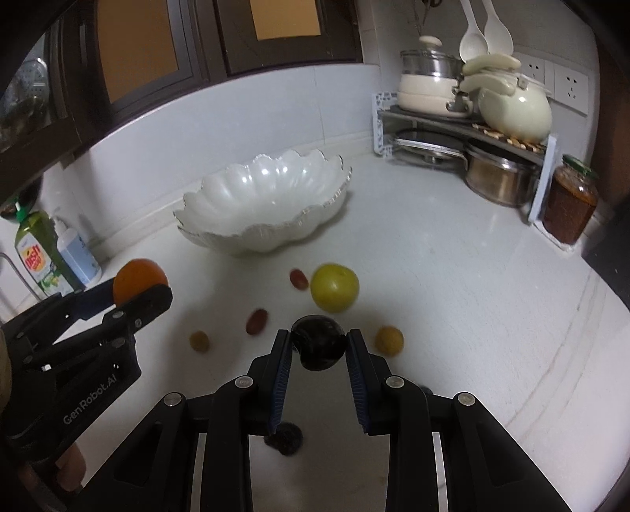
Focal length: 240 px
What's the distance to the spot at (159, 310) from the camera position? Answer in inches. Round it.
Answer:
Approximately 5 in
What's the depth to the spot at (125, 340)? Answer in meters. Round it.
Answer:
Approximately 0.08 m
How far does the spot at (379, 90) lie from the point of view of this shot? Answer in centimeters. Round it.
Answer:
Approximately 48 cm
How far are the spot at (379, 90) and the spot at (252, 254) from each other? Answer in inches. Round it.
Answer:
Approximately 21 in
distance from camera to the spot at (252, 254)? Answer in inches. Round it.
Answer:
Approximately 13 in
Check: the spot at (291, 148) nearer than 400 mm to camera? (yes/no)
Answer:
No
